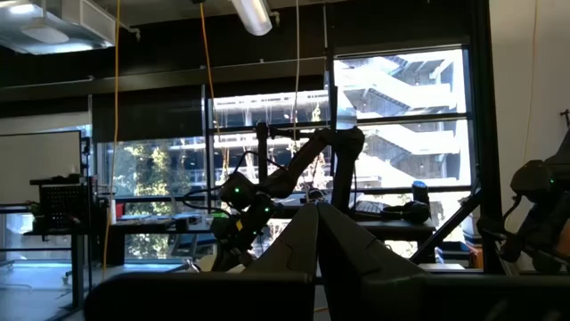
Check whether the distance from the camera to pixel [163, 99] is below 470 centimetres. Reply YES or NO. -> YES
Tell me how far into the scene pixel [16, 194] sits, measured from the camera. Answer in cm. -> The z-distance from the camera to pixel [16, 194] is 284 centimetres.
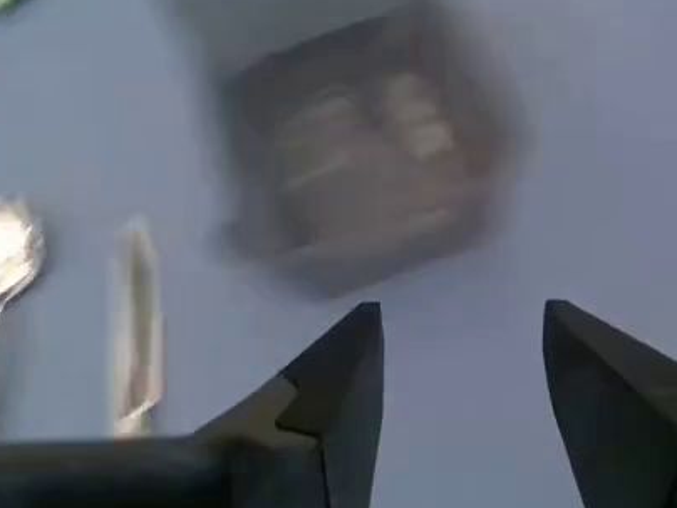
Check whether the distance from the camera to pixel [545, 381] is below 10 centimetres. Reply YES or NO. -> NO
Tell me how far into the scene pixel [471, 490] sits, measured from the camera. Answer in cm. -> The z-distance from the camera to pixel [471, 490] is 25 centimetres.
